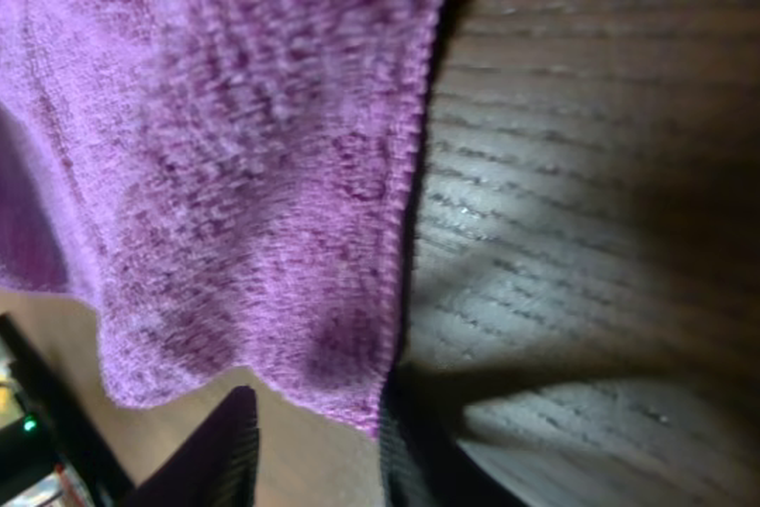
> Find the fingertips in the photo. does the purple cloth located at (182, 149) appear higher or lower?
Higher.
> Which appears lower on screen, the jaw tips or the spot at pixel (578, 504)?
The spot at pixel (578, 504).
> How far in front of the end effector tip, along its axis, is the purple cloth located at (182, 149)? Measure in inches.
1.0 in.
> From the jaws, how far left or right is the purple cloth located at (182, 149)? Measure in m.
Left by 0.029 m.
